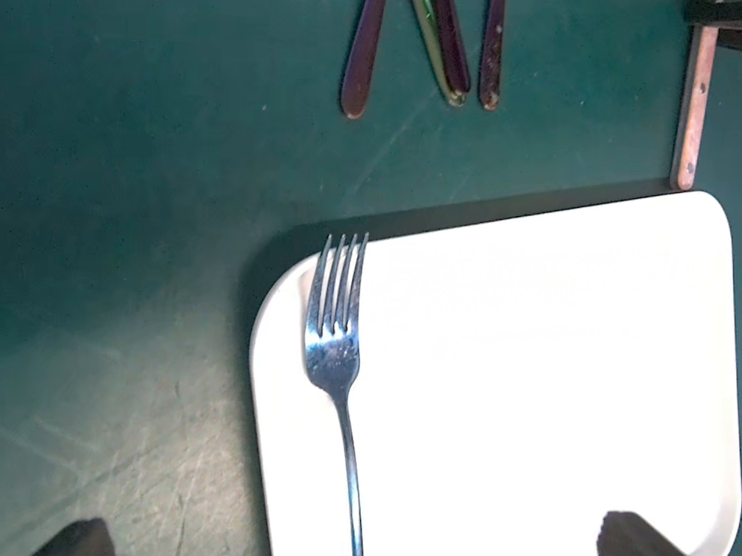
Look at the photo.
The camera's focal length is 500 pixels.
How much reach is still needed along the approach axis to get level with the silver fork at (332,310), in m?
0.091

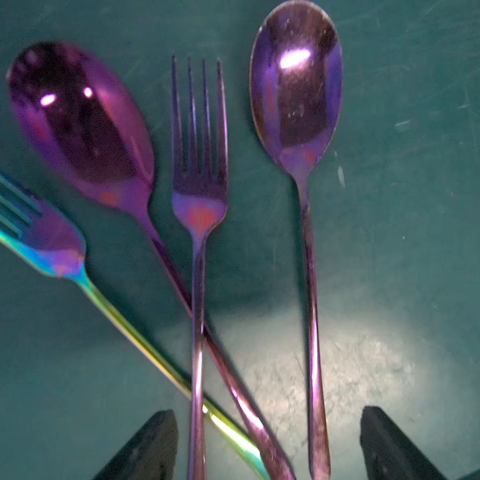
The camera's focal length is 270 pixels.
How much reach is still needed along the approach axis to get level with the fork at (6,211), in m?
0.041

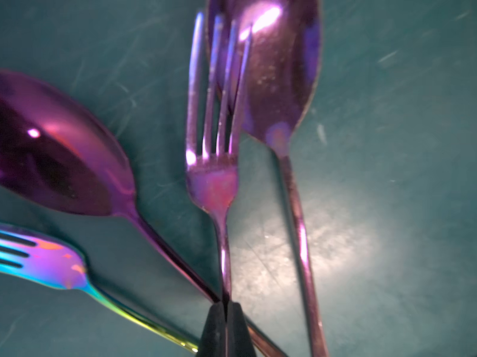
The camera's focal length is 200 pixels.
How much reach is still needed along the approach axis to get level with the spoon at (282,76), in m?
0.024

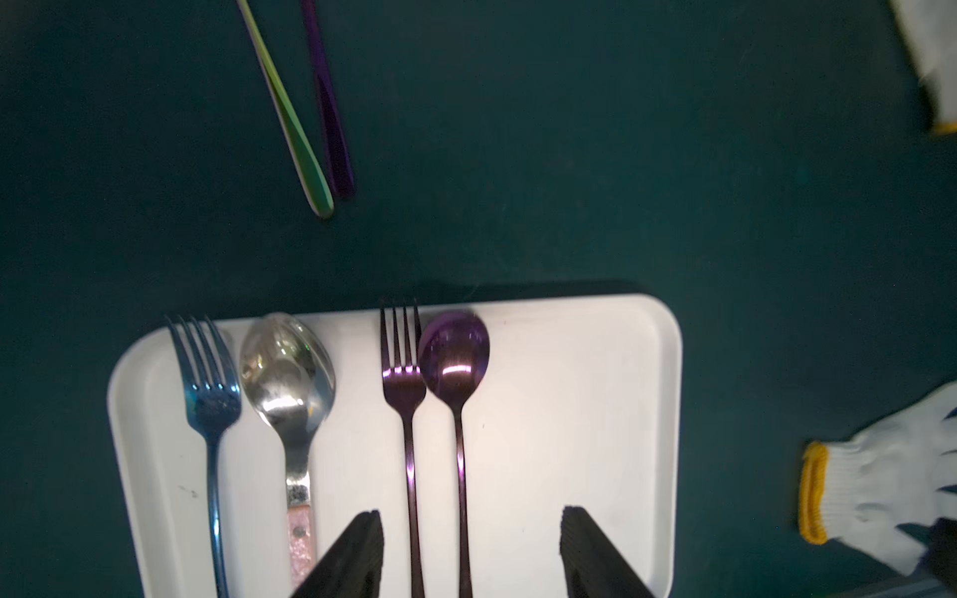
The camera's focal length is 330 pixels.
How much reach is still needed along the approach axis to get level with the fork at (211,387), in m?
0.069

